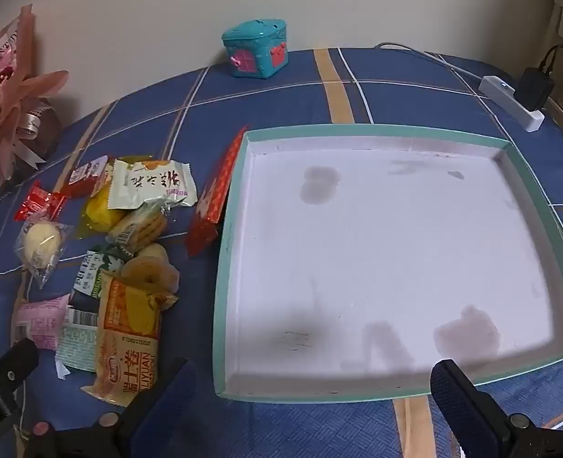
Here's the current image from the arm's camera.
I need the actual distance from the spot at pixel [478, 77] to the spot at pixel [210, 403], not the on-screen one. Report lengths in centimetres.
roughly 59.1 centimetres
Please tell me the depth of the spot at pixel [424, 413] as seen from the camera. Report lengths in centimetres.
roughly 14.1 centimetres
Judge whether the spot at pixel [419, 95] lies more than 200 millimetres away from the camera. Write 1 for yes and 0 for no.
1
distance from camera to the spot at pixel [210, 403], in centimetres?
roughly 16.7 centimetres
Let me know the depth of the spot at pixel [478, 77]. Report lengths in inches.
roughly 14.0 inches
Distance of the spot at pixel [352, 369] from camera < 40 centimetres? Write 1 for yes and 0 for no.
1
